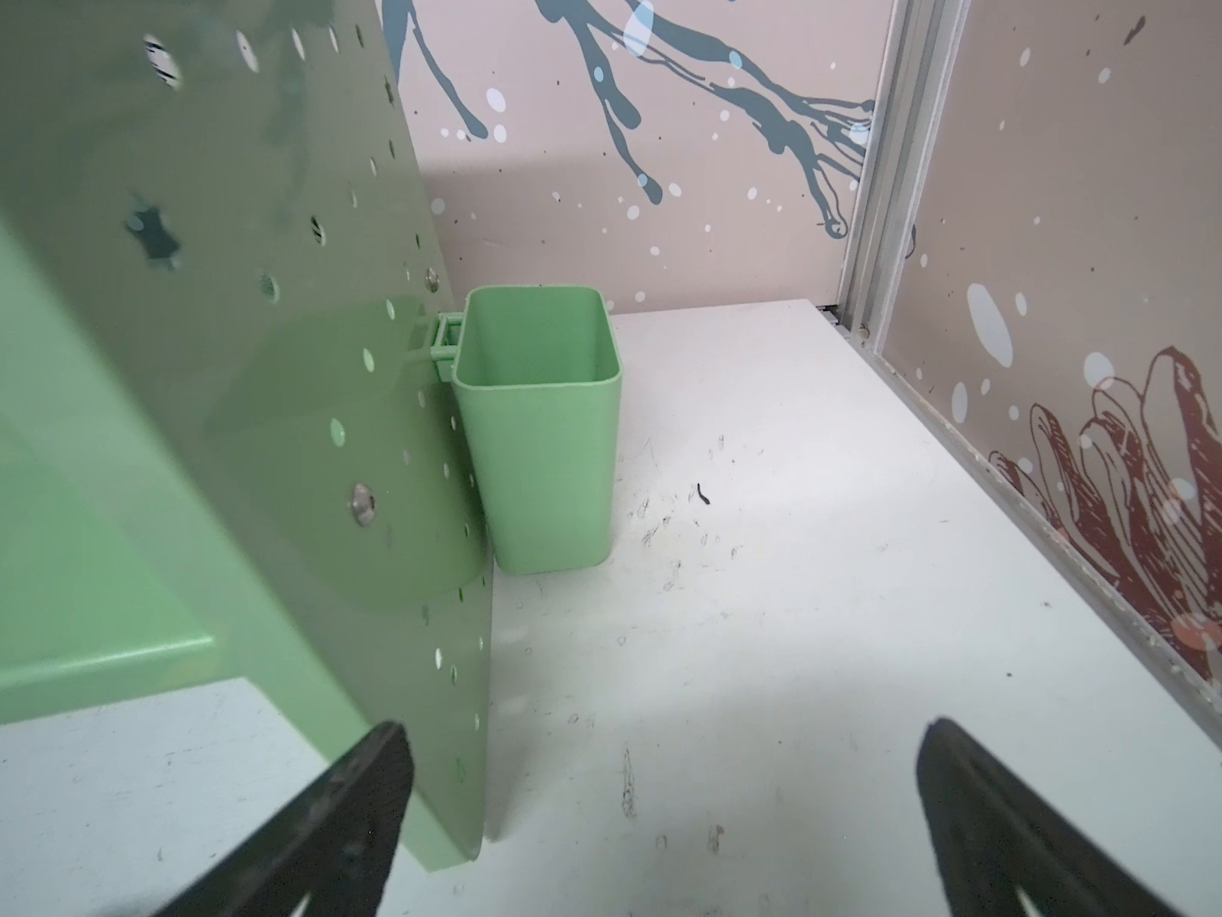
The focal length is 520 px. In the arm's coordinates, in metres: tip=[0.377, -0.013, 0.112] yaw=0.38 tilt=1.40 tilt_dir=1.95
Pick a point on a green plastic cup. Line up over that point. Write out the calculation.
Green plastic cup: at (539, 429)
Where the gripper would land: below the image
Gap right in the image: about -0.043 m
Gap up in the image: about 0.111 m
Image right, in the arm's axes = (cos(yaw), sin(yaw)) = (cos(0.38), sin(0.38)) = (0.929, 0.371)
Image up, in the arm's axes = (-sin(yaw), cos(yaw)) = (-0.371, 0.929)
Move = gap right * image right + gap up * image up = -0.043 * (0.929, 0.371) + 0.111 * (-0.371, 0.929) = (-0.081, 0.087) m
New position = tip + move = (0.377, -0.013) + (-0.081, 0.087) = (0.296, 0.074) m
Length of the move = sqrt((-0.081)^2 + 0.087^2) = 0.119 m
Lined up before moving (within 0.02 m)? 0.119 >= 0.02, so no
